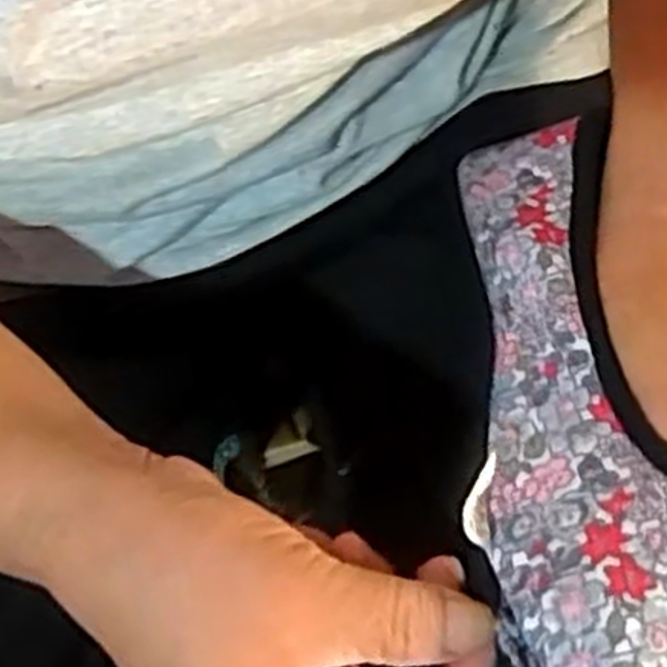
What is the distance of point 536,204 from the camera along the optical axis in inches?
14.84

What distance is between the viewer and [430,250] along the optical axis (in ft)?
1.392

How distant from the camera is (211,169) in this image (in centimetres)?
40.2

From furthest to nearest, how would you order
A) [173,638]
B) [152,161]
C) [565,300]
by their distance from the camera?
[152,161] > [565,300] > [173,638]

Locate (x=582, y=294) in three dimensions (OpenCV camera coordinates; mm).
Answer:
(80, -13, 348)

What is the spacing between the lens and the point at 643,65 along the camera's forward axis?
372mm

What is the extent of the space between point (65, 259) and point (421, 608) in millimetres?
221

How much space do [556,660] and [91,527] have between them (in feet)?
0.424

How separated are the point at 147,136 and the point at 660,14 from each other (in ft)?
0.608

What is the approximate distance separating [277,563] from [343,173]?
0.194 m

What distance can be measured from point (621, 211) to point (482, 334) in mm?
65

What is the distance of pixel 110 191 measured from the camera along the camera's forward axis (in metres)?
0.413

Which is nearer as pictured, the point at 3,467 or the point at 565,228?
the point at 3,467

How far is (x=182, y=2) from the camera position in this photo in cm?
31.7

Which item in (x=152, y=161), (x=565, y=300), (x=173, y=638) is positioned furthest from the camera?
(x=152, y=161)

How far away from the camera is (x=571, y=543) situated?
0.309 m

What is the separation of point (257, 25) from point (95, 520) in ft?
0.504

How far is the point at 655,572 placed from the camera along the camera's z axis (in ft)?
0.986

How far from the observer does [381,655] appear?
0.982 ft

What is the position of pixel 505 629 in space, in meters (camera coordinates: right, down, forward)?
(0.049, 0.083, 0.313)

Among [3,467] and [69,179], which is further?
[69,179]

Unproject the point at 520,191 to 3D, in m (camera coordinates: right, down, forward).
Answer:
(0.067, -0.050, 0.384)
